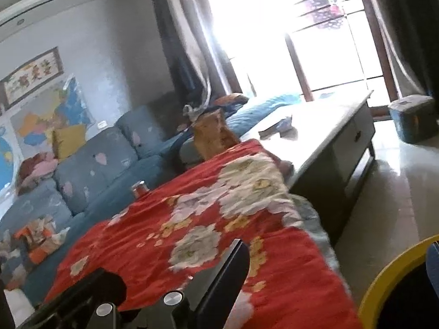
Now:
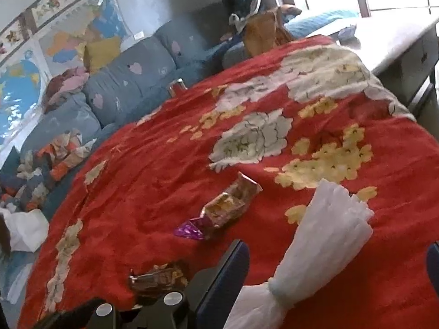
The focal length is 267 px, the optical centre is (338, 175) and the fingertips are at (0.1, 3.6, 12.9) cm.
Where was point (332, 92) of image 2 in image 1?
[247, 209]
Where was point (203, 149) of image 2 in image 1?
[164, 255]
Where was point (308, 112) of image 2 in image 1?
[230, 227]
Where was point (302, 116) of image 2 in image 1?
[227, 230]
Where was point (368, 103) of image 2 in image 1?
[269, 217]
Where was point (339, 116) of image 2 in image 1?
[249, 229]
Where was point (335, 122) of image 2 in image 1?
[246, 234]
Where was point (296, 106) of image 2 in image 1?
[224, 221]
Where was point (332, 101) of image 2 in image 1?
[246, 217]
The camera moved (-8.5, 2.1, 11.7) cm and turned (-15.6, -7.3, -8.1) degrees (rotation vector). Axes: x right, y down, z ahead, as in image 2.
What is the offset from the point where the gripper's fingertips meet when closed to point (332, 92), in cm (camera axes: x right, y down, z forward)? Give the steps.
Same point in image 1: (247, 209)
Lens distortion: too large to triangulate
Depth by eye ≈ 30.5 cm
Right of the camera ≈ -0.7 cm
Down from the camera ≈ -9.8 cm
From the fingertips = (right, down, depth) - fingertips = (-0.7, -9.8, 30.5) - (0.1, 3.6, 12.9) = (-0.8, -13.4, 17.6) cm
Between the fingers? no
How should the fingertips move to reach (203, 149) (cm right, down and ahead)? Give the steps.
Same point in image 1: (164, 255)
Lens distortion: too large to triangulate
Depth by eye ≈ 31.5 cm
Right of the camera ≈ -17.5 cm
Down from the camera ≈ -3.4 cm
From the fingertips = (right, down, depth) - fingertips = (-17.5, -3.4, 31.5) - (0.1, 3.6, 12.9) = (-17.6, -7.0, 18.6) cm
Between the fingers? no
